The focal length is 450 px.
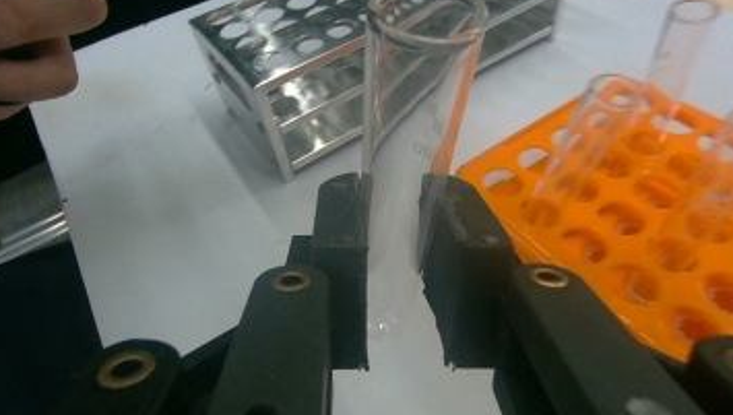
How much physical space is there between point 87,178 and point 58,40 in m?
0.20

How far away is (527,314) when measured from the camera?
68 mm

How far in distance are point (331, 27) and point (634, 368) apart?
0.25 metres

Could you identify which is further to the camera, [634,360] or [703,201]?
[703,201]

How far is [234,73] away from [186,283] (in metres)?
0.12

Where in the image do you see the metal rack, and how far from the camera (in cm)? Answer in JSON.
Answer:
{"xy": [337, 52], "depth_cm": 25.0}

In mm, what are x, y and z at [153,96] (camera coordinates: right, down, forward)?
(-176, -92, 368)

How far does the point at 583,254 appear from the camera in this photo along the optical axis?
0.591 ft

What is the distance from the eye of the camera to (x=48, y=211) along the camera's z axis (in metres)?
1.28

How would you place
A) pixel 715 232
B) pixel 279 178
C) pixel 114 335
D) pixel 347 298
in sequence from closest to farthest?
1. pixel 347 298
2. pixel 715 232
3. pixel 114 335
4. pixel 279 178

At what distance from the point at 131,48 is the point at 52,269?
225 mm

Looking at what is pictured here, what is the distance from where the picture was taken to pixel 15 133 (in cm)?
121.5

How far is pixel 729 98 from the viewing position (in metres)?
0.29

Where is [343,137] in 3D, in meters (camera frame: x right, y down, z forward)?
(-0.015, -0.046, 0.293)

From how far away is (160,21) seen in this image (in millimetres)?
452

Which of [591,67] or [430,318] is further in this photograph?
[591,67]

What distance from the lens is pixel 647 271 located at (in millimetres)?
169

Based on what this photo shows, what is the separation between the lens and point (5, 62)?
13.9 centimetres
